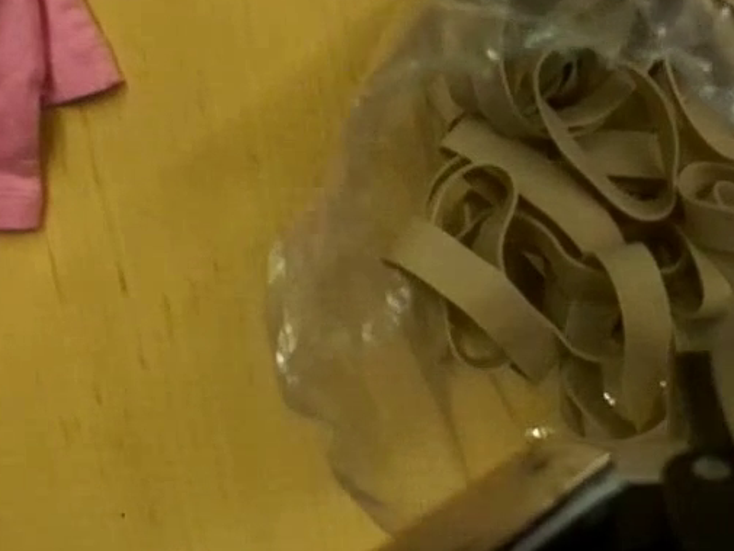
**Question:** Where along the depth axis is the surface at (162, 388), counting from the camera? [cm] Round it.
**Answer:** 51cm

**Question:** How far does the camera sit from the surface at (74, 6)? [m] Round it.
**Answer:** 0.45m

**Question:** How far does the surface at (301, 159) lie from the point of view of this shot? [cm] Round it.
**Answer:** 44cm

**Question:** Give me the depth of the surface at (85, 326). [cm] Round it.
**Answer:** 51cm

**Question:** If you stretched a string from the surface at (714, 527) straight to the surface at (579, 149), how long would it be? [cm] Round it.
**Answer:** 16cm

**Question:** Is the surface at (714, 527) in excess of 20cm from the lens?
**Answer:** no

